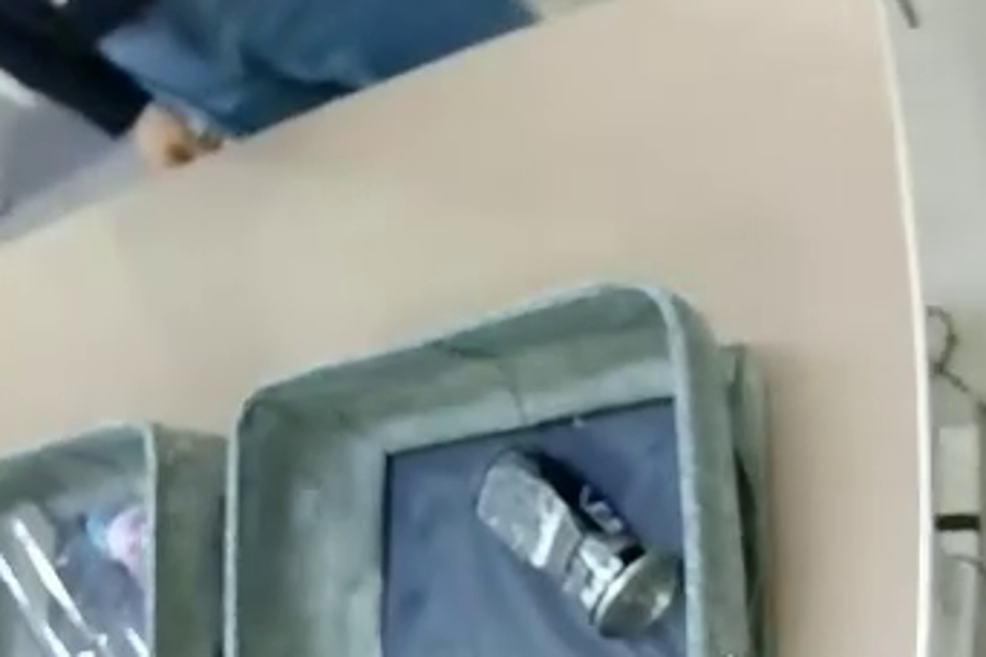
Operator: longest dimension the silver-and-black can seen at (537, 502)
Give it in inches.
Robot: Roughly 4.6 in.
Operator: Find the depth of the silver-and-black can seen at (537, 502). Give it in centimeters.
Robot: Roughly 53.0 cm.
